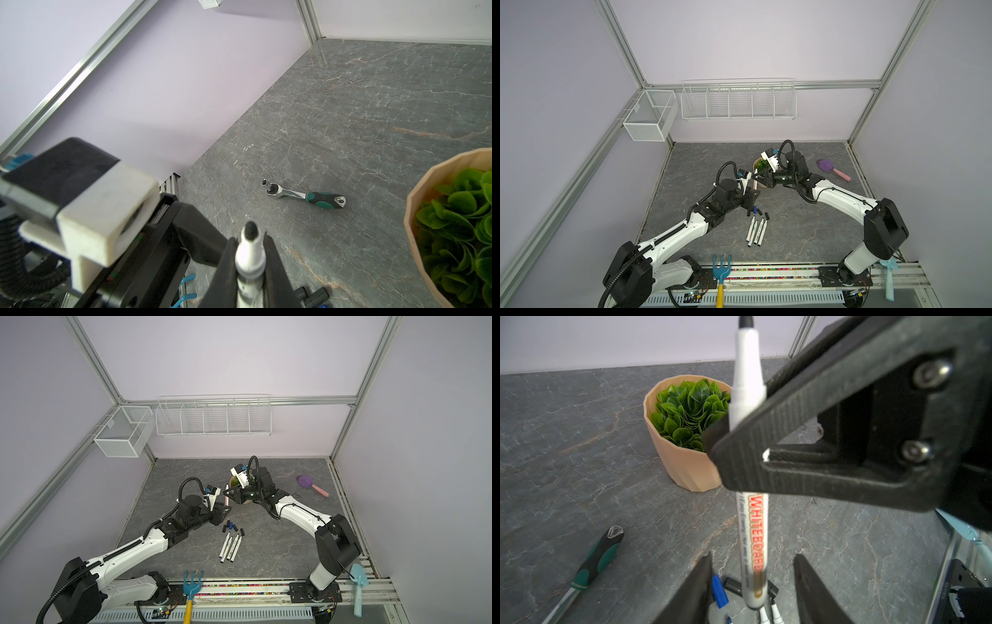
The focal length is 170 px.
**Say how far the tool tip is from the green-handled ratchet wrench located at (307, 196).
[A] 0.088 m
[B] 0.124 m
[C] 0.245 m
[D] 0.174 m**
C

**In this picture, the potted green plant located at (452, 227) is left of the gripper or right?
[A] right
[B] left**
A

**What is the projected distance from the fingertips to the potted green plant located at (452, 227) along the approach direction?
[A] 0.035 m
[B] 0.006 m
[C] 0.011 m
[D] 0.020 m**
A

